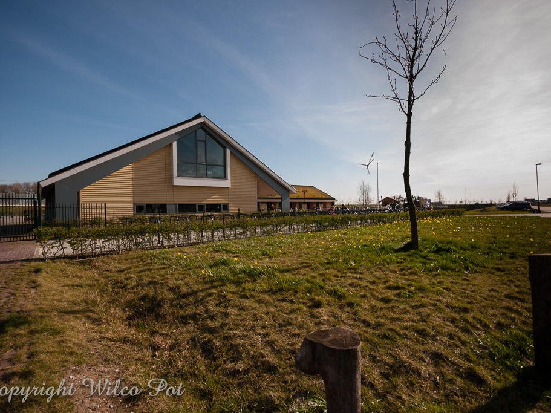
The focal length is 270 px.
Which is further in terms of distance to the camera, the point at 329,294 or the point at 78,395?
the point at 329,294

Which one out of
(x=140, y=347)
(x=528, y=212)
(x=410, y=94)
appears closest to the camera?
(x=140, y=347)

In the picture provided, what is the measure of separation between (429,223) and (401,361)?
585 inches

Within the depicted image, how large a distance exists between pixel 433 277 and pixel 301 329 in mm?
3241

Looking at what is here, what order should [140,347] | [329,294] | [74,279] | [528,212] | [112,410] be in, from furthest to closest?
[528,212]
[74,279]
[329,294]
[140,347]
[112,410]

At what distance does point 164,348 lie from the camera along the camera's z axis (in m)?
3.86

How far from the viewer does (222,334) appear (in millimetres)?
3745

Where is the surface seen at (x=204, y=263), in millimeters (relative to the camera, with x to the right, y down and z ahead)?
(-1707, 1376, 6628)

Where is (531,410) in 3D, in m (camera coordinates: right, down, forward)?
(2.21, 1.76, 2.31)

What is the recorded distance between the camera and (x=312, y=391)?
8.95ft

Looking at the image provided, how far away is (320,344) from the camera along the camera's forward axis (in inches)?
69.3

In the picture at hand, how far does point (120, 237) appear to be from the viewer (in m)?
9.49

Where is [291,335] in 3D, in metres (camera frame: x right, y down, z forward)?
(0.21, 1.69, 3.56)

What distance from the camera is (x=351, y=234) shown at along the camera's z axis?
10.8 metres

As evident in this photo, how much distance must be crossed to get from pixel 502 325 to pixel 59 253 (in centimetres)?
1220

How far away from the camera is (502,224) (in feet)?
44.2

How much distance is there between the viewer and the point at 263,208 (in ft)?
138

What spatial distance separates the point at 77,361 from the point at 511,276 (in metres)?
7.38

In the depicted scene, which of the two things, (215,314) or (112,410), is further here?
(215,314)

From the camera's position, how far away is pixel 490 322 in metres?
3.62

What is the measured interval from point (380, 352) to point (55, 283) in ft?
23.1

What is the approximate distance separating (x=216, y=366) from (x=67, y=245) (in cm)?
1219

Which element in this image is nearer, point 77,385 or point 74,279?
point 77,385
